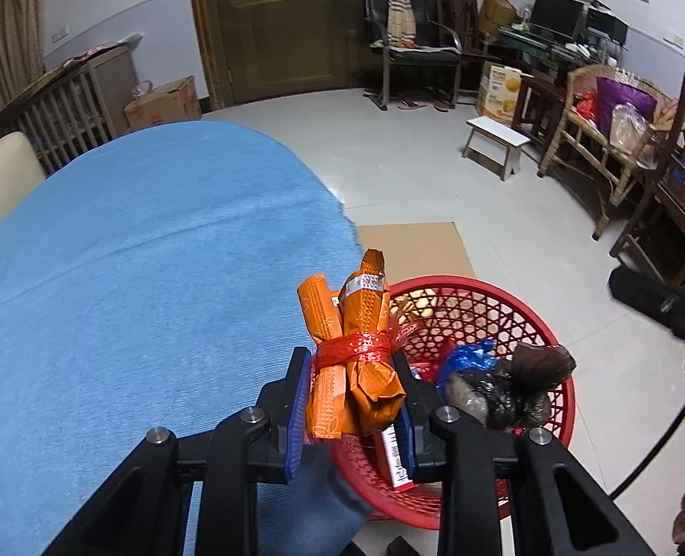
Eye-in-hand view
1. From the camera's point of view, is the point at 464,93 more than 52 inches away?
yes
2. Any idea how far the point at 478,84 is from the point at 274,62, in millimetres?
1687 millimetres
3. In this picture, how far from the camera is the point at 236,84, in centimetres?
206.2 centimetres
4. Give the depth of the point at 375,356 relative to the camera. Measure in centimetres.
10.4 centimetres
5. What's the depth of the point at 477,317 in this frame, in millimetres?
324 millimetres
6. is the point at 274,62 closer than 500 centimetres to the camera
yes
